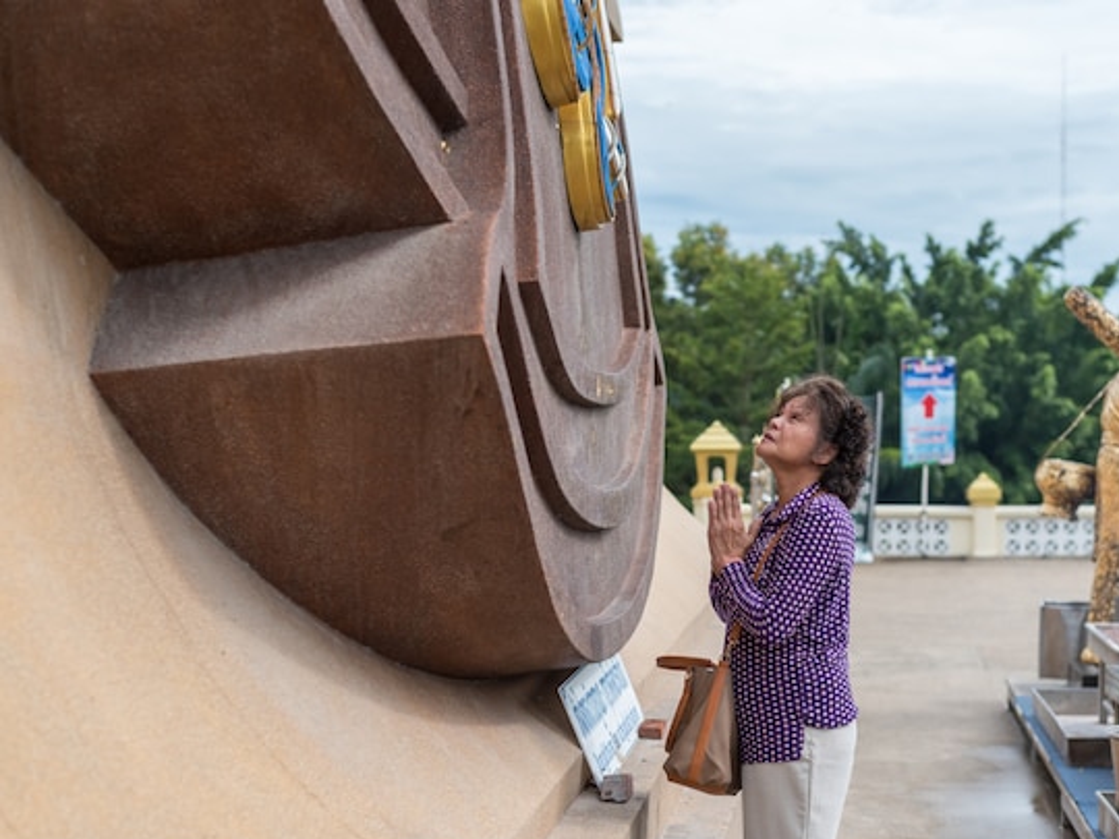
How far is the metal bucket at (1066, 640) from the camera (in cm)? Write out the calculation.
Opposite edges: (1064, 601), (1060, 679)
Physical size ≈ 38.0 cm
Apparent size = sqrt((1064 - 1060)^2 + (679 - 601)^2) = 78 px
Focal length ≈ 1660 px
Depth = focal length * physical size / apparent size = 1660 * 38.0 / 78 = 808.7 cm
